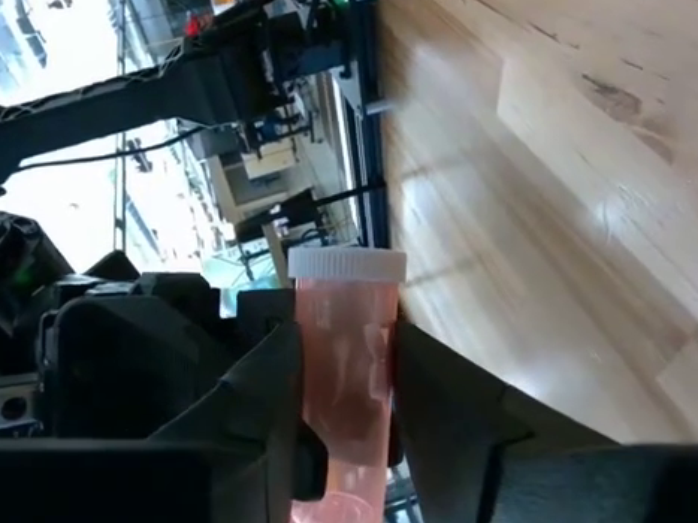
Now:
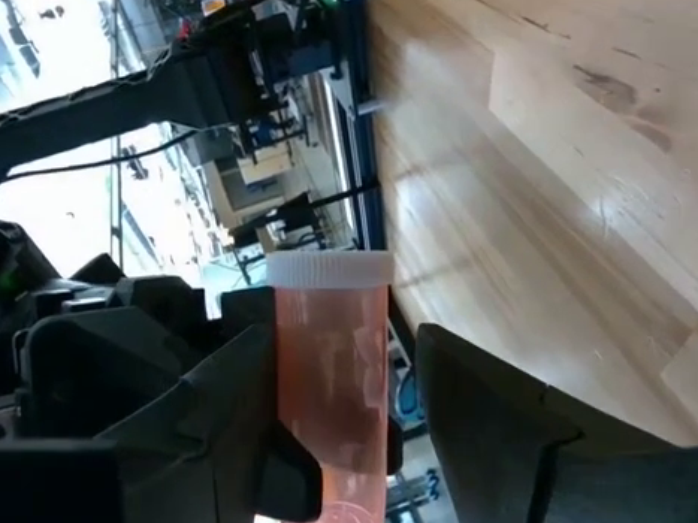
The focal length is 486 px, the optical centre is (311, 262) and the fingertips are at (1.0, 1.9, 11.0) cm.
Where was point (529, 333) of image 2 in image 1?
[531, 335]
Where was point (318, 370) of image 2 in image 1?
[331, 363]
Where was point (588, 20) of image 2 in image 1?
[596, 31]
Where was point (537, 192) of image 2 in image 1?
[541, 196]
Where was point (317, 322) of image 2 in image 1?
[332, 316]
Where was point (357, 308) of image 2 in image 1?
[370, 304]
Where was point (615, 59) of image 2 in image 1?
[621, 70]
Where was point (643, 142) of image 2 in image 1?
[647, 152]
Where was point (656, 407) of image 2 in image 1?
[652, 409]
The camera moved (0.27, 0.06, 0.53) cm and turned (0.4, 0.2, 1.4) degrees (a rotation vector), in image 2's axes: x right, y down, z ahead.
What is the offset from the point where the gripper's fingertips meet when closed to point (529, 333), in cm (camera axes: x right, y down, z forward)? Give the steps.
Same point in image 1: (531, 335)
Lens distortion: small
Corrected for the turn = (531, 335) rotated by (-0.4, -0.2, -1.4) degrees = (531, 333)
Disparity in x = 531 - 529 = 2 px, too small to triangulate
Depth by eye ≈ 31.9 cm
Right of the camera = (x - centre x) × depth / focal length = (529 - 311) × 31.9 / 486 = 14.3 cm
Down from the camera = (y - centre y) × depth / focal length = (333 - 262) × 31.9 / 486 = 4.7 cm
From the fingertips = (right, down, depth) - fingertips = (14.3, 4.7, 31.9) - (1.0, 1.9, 11.0) = (13.3, 2.8, 20.9) cm
Is that point where the fingertips would close? no
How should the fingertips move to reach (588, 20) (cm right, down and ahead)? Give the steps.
Same point in image 1: (596, 31)
Lens distortion: small
Corrected for the turn = (596, 31) rotated by (-0.4, -0.2, -1.4) degrees = (587, 29)
Disparity in y = 29 - 20 = 9 px, too small to triangulate
Depth by eye ≈ 17.7 cm
Right of the camera ≈ 10.2 cm
Down from the camera ≈ -9.0 cm
From the fingertips = (right, down, depth) - fingertips = (10.2, -9.0, 17.7) - (1.0, 1.9, 11.0) = (9.2, -10.9, 6.7) cm
Is that point where the fingertips would close? no
